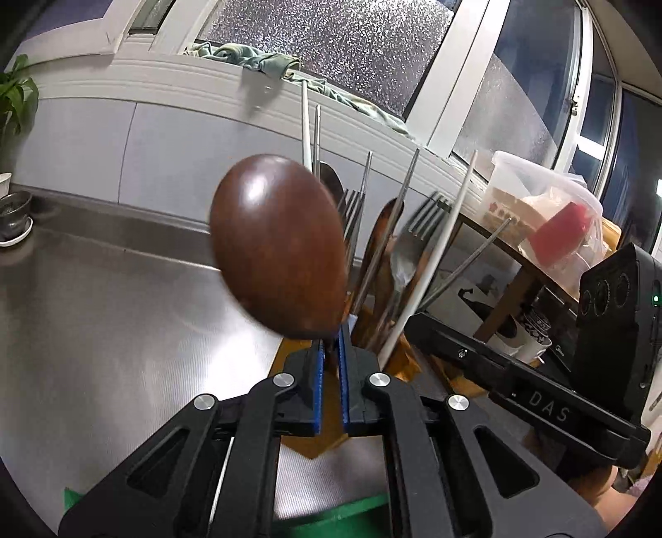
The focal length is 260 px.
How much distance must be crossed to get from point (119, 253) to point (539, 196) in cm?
57.4

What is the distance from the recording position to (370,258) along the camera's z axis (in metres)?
0.178

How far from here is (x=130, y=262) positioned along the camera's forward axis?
0.242 m

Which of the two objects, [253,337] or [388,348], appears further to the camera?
[253,337]

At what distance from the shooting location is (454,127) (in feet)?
1.198

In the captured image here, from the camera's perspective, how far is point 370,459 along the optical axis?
0.170 meters

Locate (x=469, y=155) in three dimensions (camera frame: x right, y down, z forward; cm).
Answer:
(27.2, -21.8, 41.3)

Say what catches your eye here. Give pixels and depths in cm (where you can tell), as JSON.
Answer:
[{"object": "steel counter", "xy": [103, 311]}, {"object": "dark wooden spoon", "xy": [279, 244]}, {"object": "wooden utensil holder", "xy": [403, 360], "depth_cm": 15.5}]

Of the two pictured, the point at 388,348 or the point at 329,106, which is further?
the point at 329,106

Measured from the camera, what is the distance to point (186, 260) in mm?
296

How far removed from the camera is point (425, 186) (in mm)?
370

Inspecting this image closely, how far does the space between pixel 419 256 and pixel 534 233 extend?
0.252 meters

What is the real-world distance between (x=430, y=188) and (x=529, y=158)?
1.289ft

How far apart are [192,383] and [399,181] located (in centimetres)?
35.7

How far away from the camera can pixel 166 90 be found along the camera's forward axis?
193mm

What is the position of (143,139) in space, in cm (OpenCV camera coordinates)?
(-22.4, -15.2, 21.4)

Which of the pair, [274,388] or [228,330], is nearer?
[274,388]

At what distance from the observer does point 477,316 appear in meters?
0.338
